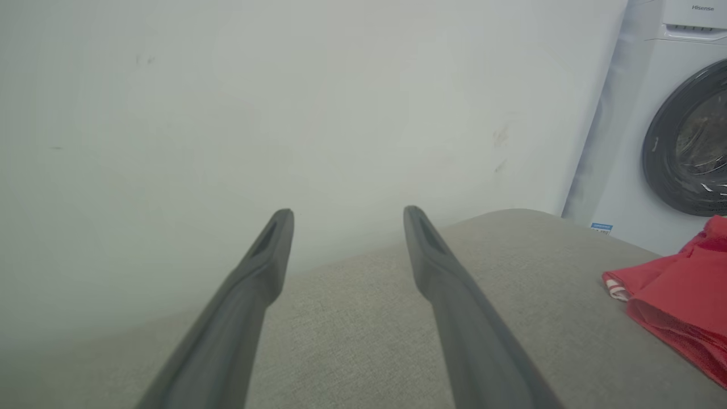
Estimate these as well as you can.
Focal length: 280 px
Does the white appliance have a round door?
Yes, it has a round door with a dark rim.
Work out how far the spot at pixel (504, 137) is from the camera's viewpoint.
72.9 centimetres
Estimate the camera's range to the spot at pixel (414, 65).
51.9 centimetres
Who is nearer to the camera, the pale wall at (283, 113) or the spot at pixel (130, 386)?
The spot at pixel (130, 386)
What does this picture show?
Two grey gripper fingers reach over a grey-beige surface in front of a pale wall, with a red cloth and a white front-loading washing machine at the right.
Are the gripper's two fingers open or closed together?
The fingers are open, with a gap between them.
